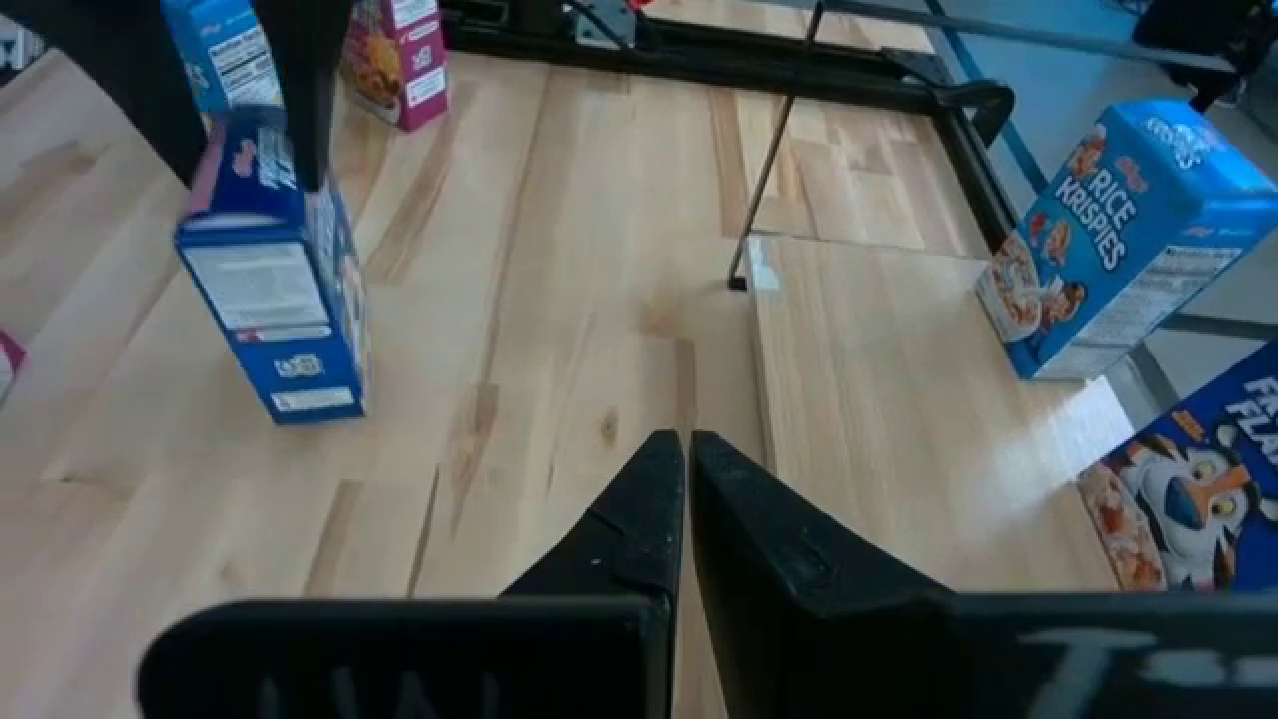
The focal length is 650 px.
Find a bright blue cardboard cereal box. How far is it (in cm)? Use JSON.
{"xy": [1155, 208], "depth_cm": 26.7}
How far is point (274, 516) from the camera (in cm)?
29.4
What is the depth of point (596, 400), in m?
0.356
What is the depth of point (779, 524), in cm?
7.2
